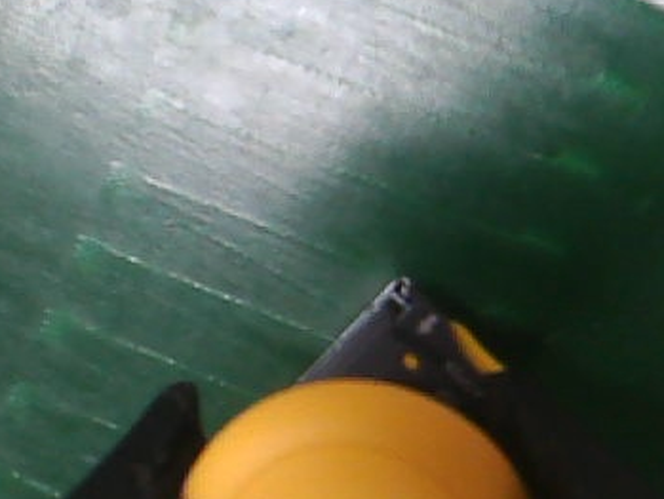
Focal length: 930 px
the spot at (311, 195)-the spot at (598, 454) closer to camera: The spot at (598, 454)
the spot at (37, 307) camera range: 17.3 centimetres
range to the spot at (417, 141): 16.5 centimetres
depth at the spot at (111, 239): 17.1 centimetres
